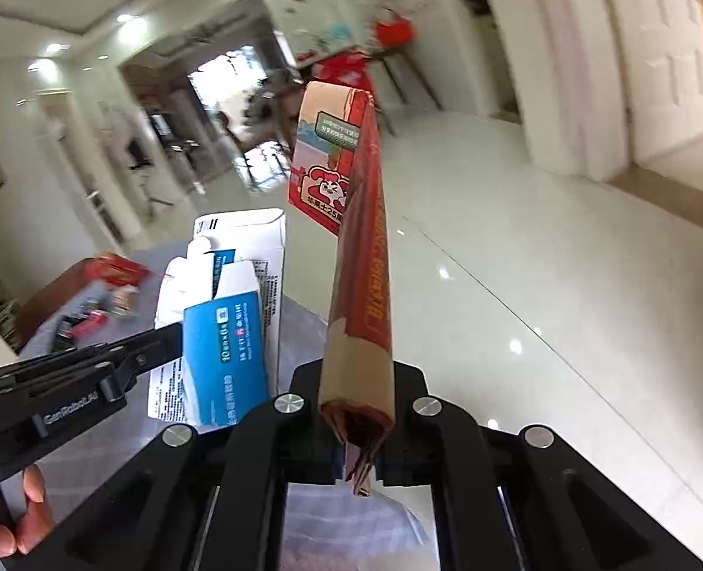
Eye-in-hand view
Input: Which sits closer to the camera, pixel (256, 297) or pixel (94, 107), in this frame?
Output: pixel (256, 297)
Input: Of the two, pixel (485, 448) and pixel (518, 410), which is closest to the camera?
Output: pixel (485, 448)
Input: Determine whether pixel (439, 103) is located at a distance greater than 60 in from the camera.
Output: yes
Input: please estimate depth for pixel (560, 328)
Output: approximately 34.6 in
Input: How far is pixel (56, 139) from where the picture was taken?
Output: approximately 89.2 in
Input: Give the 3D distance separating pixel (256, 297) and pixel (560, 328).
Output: approximately 37.5 in
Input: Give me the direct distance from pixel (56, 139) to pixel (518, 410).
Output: approximately 148.1 in
